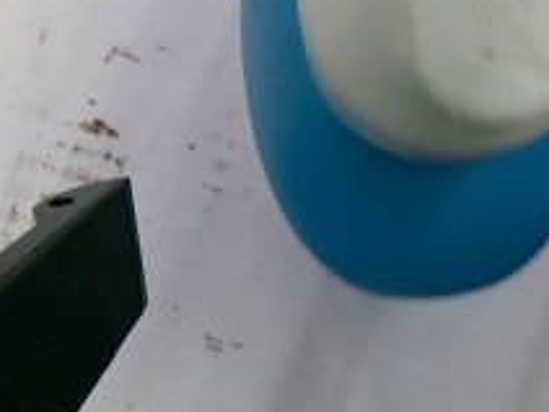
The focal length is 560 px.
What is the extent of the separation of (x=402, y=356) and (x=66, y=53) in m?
0.194

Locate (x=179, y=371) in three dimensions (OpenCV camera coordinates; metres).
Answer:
(-0.038, 0.069, 0.246)

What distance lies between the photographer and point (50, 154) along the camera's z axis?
0.254 meters

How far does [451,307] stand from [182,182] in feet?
0.416

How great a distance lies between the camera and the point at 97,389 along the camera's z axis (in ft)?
0.813

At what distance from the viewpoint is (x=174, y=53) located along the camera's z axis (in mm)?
250

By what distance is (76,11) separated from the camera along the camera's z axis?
0.255 metres

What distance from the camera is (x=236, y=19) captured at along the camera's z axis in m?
0.247

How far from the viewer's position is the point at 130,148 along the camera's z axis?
25.1 centimetres

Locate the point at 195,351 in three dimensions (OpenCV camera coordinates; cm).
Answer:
(-3.2, 6.1, 24.5)

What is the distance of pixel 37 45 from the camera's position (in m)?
0.256

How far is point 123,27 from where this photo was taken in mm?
253

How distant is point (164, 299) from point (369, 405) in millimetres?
97

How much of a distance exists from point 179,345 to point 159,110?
0.329 feet

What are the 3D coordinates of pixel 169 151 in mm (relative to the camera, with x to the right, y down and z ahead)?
(-43, -23, 249)

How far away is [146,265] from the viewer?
24.8 centimetres

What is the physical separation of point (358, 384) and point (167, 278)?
9.3cm

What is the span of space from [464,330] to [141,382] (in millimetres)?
138
